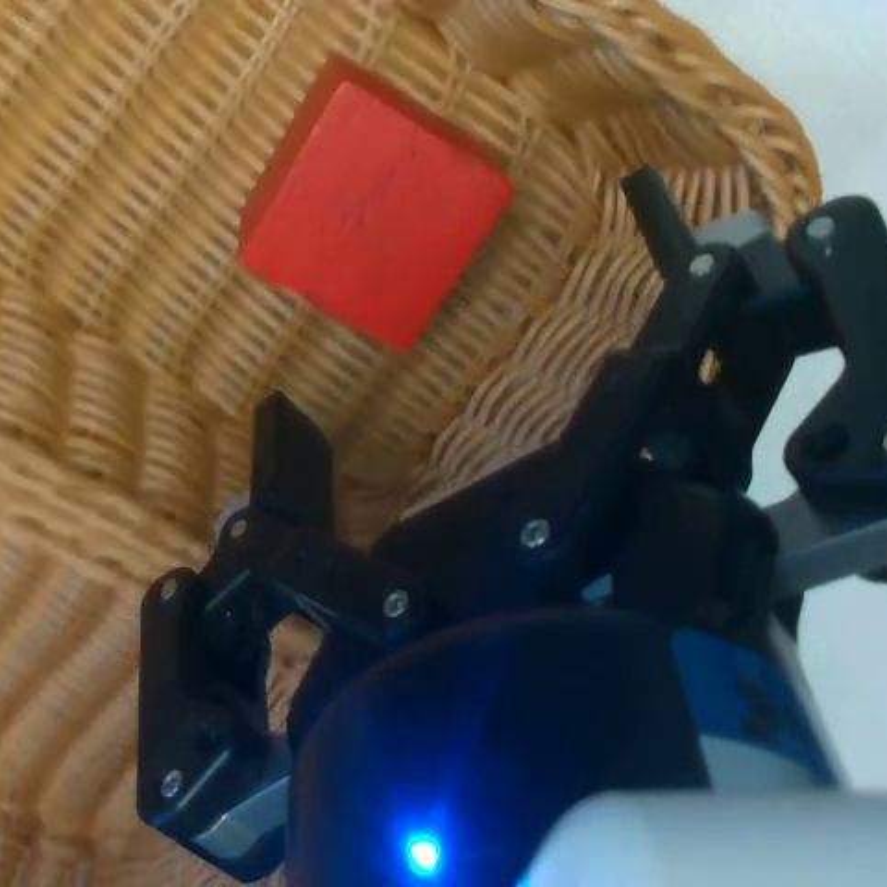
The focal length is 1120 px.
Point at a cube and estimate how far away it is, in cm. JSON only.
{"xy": [372, 202], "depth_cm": 28.9}
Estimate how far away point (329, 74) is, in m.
0.288
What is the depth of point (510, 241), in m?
0.330
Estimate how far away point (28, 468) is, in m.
0.309
